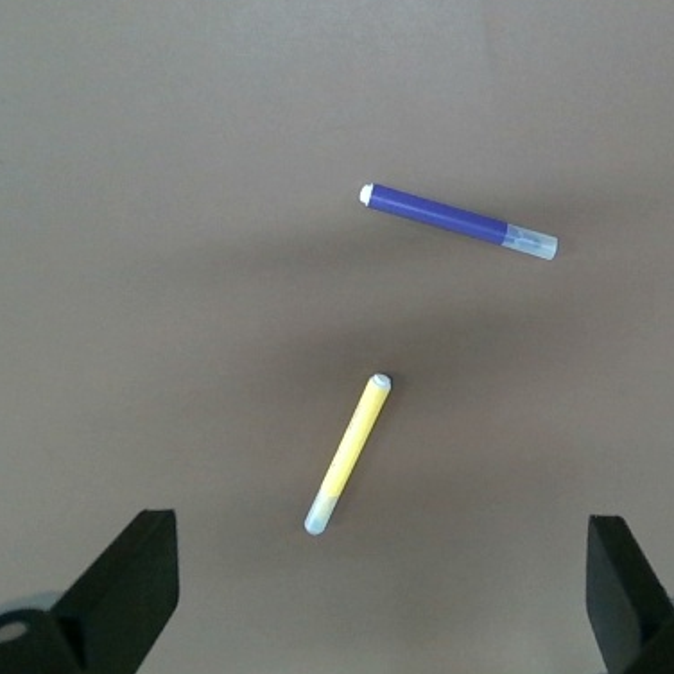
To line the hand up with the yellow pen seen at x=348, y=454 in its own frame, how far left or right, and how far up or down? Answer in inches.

Left 1.8 inches, down 3.9 inches

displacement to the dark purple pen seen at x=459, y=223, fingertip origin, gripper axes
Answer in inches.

Right 1.2 inches, up 2.6 inches, forward 11.7 inches

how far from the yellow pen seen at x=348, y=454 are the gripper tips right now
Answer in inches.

13.3 inches

